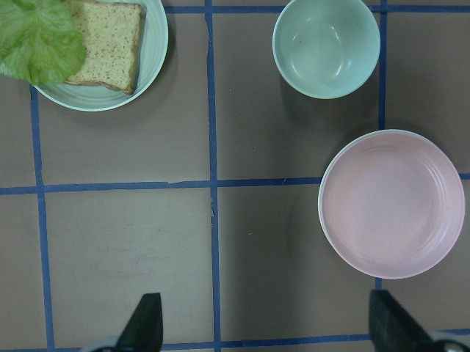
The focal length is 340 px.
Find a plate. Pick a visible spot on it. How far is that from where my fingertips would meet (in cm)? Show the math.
Where the fingertips would meet: at (263, 299), depth: about 16.0 cm
Plate: at (392, 198), depth: about 49.3 cm
Ahead = object depth - fingertip depth = 49.3 - 16.0 = 33.3 cm
Right of the fingertips: about 21.2 cm
Down from the fingertips: about -2.7 cm
Distance = sqrt(ahead^2 + right^2 + down^2) = sqrt(33.3^2 + 21.2^2 + (-2.7)^2) = 39.6 cm
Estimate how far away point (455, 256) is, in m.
0.510
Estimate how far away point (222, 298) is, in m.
0.499
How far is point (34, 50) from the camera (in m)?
0.427
